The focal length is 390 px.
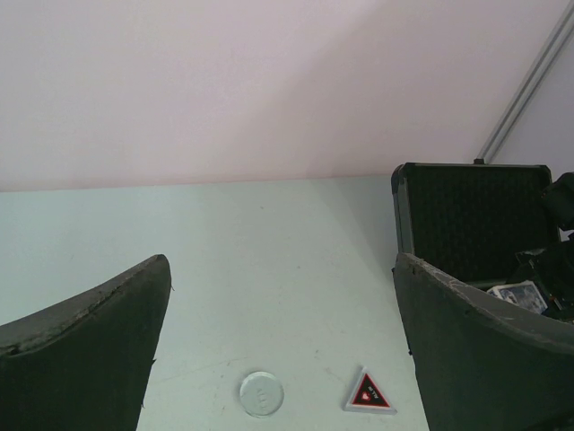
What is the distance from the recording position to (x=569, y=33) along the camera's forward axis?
2.651 feet

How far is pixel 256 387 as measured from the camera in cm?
50.1

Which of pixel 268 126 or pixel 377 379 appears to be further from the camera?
pixel 268 126

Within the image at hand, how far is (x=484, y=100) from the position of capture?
0.89 metres

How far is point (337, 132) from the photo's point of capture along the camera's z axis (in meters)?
0.82

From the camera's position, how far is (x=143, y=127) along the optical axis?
0.68m

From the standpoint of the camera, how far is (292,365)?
1.754ft

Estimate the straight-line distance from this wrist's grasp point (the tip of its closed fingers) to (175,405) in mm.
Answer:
406

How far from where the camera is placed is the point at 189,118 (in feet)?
2.29

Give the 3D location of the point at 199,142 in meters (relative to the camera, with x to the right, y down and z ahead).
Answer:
(-0.168, -0.140, 0.738)

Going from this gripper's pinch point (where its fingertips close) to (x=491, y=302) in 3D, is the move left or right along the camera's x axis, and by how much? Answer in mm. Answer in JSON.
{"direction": "right", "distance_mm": 53}

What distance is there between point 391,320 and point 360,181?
37.6 centimetres

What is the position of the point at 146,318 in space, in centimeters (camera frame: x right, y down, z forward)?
(-4.5, 3.3, 12.3)

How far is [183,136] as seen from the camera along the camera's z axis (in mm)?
720

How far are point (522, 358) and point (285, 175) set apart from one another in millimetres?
801

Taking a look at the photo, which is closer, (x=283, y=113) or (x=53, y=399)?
(x=53, y=399)

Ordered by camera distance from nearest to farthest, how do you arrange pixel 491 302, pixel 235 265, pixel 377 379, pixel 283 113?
pixel 491 302 → pixel 377 379 → pixel 235 265 → pixel 283 113

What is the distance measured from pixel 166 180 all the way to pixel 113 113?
17.0 cm

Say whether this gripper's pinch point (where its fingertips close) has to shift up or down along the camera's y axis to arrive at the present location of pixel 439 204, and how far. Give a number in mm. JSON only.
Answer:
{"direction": "up", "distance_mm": 37}

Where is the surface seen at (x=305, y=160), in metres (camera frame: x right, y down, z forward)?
(0.040, -0.121, 0.849)

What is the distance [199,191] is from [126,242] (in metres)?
0.18

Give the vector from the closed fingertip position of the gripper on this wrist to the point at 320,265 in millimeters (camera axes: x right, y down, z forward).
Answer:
(61, 70, 535)

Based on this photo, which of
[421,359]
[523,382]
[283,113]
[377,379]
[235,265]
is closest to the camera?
[523,382]

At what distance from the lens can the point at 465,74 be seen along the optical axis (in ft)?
2.70

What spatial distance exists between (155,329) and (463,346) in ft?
0.32

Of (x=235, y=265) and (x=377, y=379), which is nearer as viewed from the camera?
(x=377, y=379)

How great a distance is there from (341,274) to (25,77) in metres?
0.59
